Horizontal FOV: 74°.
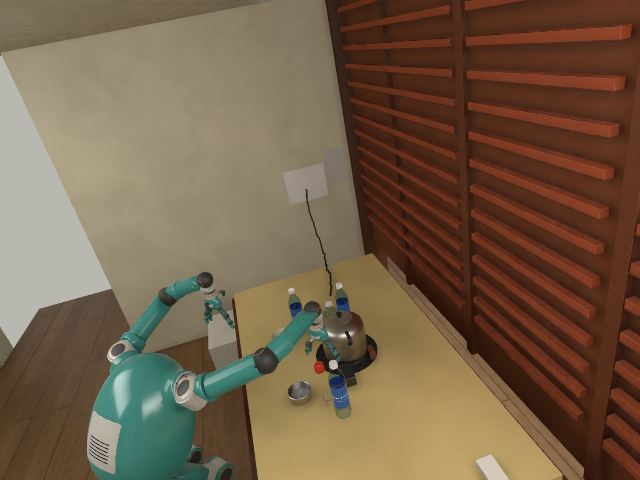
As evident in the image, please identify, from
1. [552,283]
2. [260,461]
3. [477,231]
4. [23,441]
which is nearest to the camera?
[552,283]

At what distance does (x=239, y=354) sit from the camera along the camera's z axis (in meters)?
2.25

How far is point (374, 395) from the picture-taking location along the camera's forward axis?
178.8 centimetres

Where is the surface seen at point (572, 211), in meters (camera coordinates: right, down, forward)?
(0.789, -0.089, 1.326)

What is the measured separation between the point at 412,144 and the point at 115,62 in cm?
193.0

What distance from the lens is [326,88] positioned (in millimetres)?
3068

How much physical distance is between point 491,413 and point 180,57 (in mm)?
2677

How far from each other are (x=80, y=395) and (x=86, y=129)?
1982mm

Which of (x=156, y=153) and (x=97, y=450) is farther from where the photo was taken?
(x=156, y=153)

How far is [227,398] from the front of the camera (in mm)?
2924

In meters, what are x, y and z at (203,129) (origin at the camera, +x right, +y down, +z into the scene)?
(-0.815, -0.773, 2.969)

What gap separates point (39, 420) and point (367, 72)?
3.35 m

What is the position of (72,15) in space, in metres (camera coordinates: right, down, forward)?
(-1.110, -1.007, 1.905)

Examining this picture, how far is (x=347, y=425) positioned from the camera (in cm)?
167.8

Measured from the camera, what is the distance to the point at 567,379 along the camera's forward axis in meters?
1.52

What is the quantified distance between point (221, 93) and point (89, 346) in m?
2.56

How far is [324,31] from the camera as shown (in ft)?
9.57

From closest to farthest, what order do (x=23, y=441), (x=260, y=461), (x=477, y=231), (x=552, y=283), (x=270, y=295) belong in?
(x=552, y=283) < (x=260, y=461) < (x=477, y=231) < (x=270, y=295) < (x=23, y=441)

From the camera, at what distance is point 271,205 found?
3.31 m

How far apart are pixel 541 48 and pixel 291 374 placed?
1612mm

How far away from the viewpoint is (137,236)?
3.15 meters

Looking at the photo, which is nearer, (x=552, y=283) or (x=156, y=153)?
(x=552, y=283)

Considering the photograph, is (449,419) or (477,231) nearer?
(449,419)
